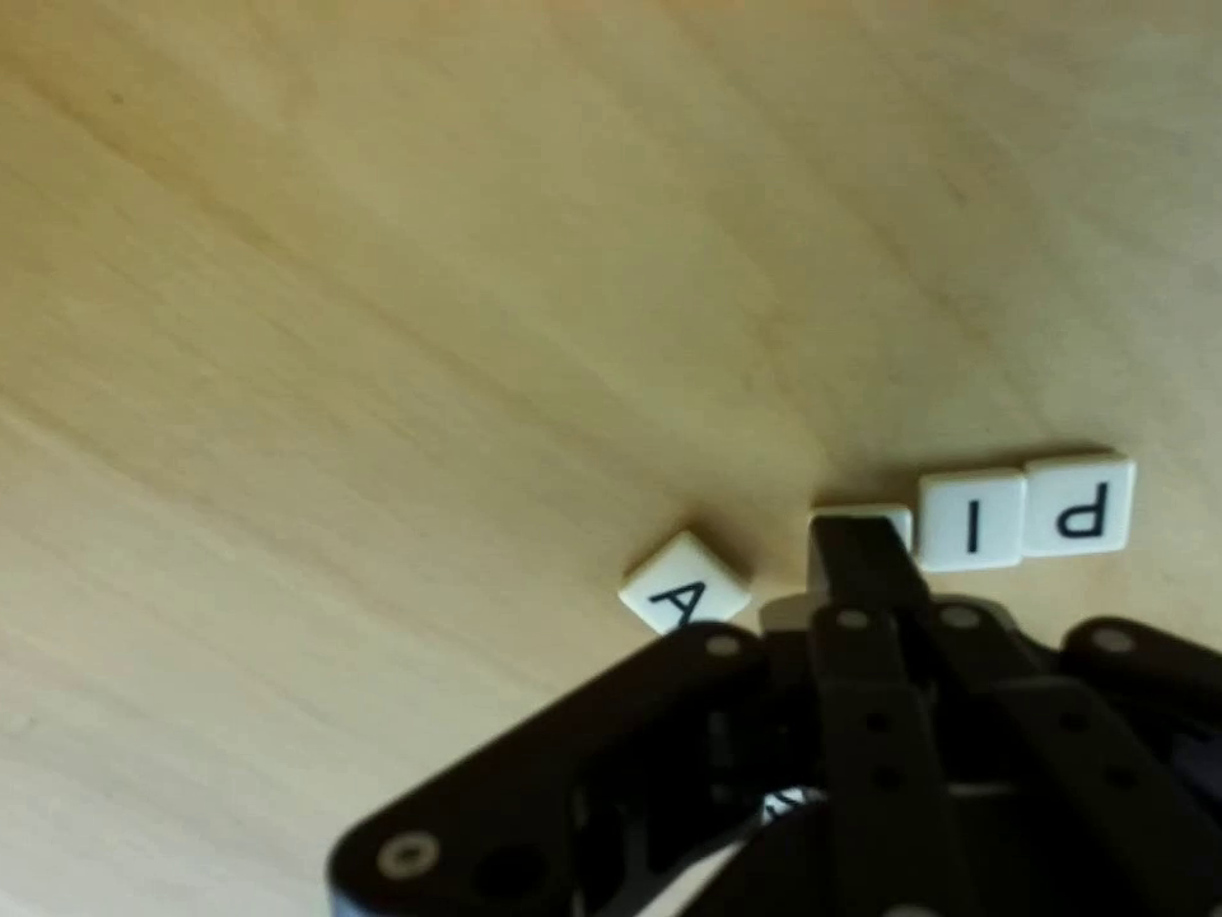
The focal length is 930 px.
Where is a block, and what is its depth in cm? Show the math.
Position in the image: (680, 590)
Opposite edges: (651, 627), (719, 559)
Apparent size = sqrt((719 - 651)^2 + (627 - 559)^2) = 96 px
True size: about 1.9 cm
Depth = focal length * true size / apparent size = 930 * 1.9 / 96 = 18.4 cm
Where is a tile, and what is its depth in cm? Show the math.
Position in the image: (1082, 488)
Opposite edges: (1027, 504), (1132, 504)
Apparent size = 1132 - 1027 = 105 px
True size: about 1.9 cm
Depth = focal length * true size / apparent size = 930 * 1.9 / 105 = 16.8 cm
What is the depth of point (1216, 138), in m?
0.143
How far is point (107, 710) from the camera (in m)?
0.196
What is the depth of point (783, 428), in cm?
16.5
